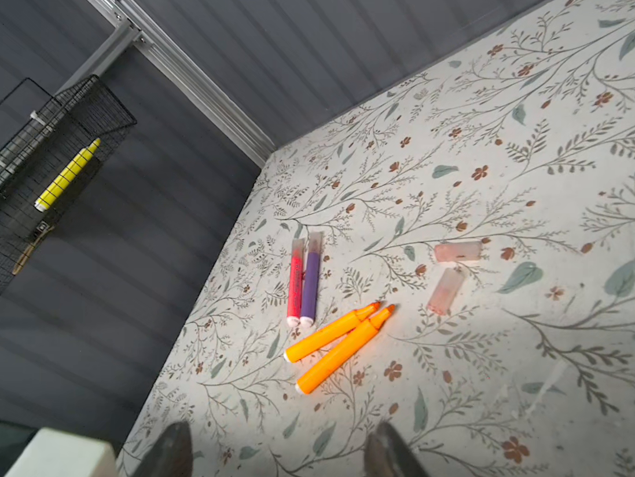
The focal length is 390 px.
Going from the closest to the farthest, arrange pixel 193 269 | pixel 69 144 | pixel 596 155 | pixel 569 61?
pixel 596 155, pixel 569 61, pixel 69 144, pixel 193 269

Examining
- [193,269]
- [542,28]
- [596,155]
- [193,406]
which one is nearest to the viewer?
[596,155]

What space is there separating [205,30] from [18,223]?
18.16 inches

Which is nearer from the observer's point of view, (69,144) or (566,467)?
(566,467)

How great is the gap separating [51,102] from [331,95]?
0.496m

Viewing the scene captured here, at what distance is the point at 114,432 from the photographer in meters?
0.622

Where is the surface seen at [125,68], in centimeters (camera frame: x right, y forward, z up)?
(-38.0, 72.0, 31.5)

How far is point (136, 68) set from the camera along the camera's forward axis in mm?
736

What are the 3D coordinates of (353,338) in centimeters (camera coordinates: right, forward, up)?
(3.1, 37.3, -8.6)

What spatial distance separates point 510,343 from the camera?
0.950 feet

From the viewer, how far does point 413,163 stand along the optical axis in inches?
19.07

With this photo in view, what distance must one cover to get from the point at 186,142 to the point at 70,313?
0.379m

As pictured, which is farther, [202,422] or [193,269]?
[193,269]

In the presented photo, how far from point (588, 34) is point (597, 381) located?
0.329 metres

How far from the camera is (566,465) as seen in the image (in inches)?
9.19

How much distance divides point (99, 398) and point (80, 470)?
632 millimetres

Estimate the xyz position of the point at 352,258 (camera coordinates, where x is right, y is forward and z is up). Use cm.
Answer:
(3.8, 46.2, -2.0)

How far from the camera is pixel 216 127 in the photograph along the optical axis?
847mm

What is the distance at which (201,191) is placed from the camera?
79.7cm

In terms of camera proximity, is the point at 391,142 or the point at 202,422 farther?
the point at 391,142

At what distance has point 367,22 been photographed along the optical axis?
613 millimetres

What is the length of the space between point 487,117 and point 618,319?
0.818ft

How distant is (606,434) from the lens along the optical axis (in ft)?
0.754
